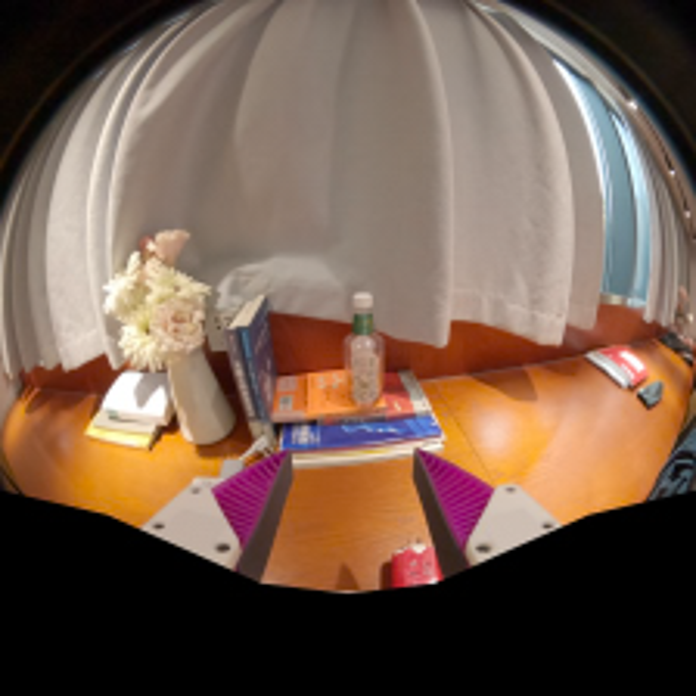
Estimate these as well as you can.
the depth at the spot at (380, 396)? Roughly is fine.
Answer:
53 cm.
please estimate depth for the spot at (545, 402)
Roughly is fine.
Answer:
52 cm.
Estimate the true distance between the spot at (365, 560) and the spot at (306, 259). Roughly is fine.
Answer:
53 cm.
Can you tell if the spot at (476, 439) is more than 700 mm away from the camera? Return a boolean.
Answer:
False
